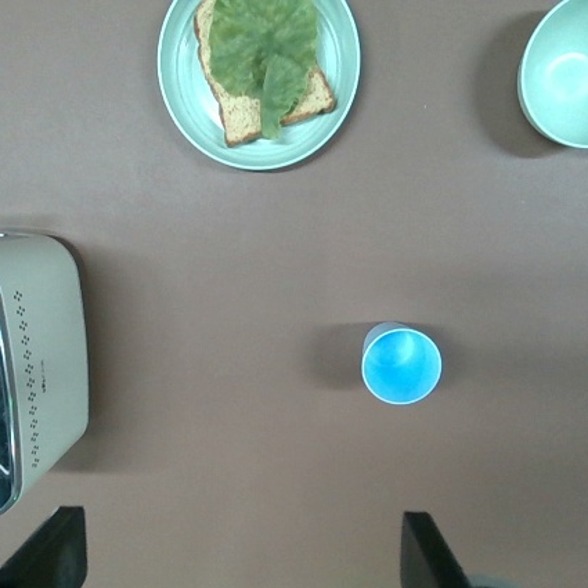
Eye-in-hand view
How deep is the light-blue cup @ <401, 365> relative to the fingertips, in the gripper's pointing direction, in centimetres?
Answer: ~42.3 cm.
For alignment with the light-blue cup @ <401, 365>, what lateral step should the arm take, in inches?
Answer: 5.7 in to the right.
